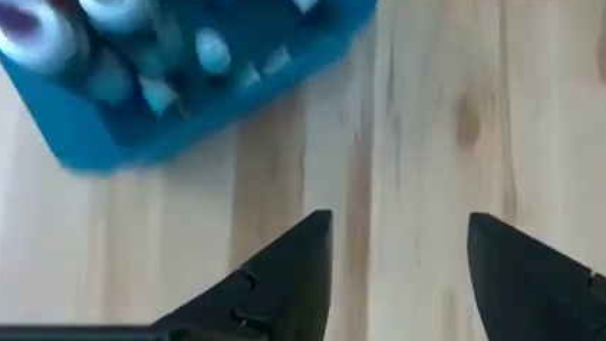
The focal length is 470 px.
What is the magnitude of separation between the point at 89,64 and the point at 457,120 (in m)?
0.217

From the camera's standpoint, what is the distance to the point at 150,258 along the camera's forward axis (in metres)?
0.294

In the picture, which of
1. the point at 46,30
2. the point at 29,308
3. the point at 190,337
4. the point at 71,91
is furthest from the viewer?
the point at 29,308

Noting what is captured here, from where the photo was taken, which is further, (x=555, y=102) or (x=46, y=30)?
(x=555, y=102)

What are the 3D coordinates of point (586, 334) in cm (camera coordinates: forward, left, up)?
(5.8, -3.8, -2.2)

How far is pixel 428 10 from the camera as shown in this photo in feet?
1.020

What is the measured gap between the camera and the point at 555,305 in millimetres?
65

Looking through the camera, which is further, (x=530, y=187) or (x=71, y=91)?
(x=530, y=187)

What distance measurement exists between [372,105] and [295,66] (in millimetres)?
59

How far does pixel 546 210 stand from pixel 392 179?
108mm

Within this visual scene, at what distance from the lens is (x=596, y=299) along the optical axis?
2.44 inches

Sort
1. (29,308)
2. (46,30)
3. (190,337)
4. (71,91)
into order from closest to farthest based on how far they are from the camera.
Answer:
(190,337) < (46,30) < (71,91) < (29,308)

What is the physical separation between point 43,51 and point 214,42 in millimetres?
85

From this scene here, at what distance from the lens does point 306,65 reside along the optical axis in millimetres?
288

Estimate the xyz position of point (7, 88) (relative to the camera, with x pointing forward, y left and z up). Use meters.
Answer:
(0.305, 0.177, 0.050)

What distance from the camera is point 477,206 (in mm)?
297

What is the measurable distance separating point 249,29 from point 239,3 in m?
0.019

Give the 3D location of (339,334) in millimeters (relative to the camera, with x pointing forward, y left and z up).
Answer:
(288, -23, -100)

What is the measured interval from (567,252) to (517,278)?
26.0 cm

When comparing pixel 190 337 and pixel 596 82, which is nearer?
pixel 190 337

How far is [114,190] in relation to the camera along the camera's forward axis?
0.980ft

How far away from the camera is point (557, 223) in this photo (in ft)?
0.967

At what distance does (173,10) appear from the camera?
0.309 m
